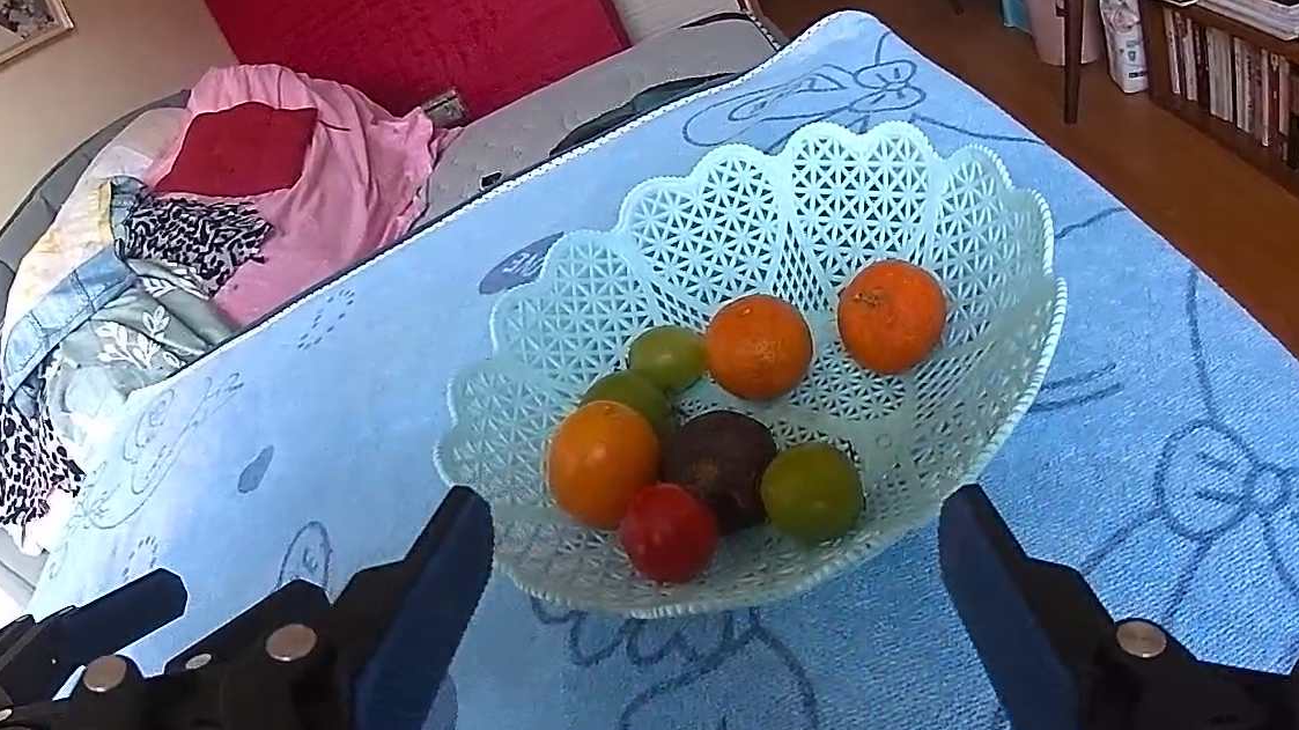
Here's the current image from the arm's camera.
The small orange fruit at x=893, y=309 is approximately 4 centimeters in width.
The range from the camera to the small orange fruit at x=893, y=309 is 23 centimeters.
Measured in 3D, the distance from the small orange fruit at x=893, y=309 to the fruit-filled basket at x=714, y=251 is 11 centimeters.
